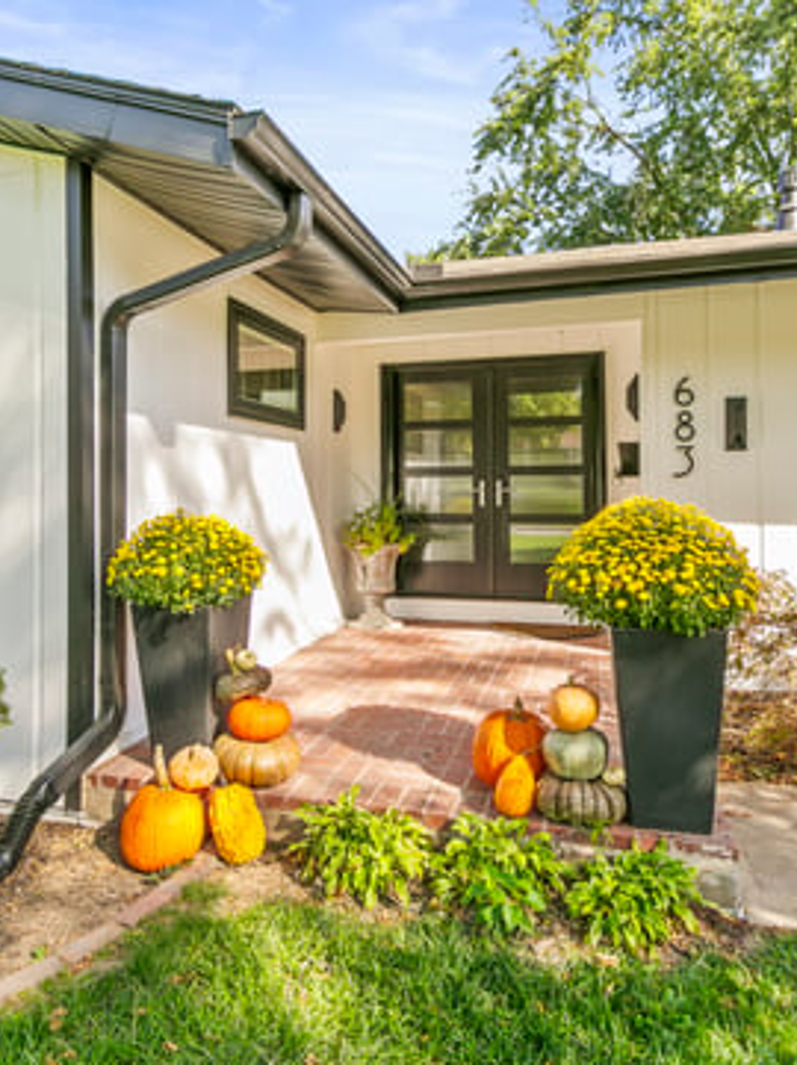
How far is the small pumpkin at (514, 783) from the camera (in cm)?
260.9
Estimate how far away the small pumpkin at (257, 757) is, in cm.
289.6
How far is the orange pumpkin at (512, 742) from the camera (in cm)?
277.9
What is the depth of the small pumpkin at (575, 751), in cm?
257.0
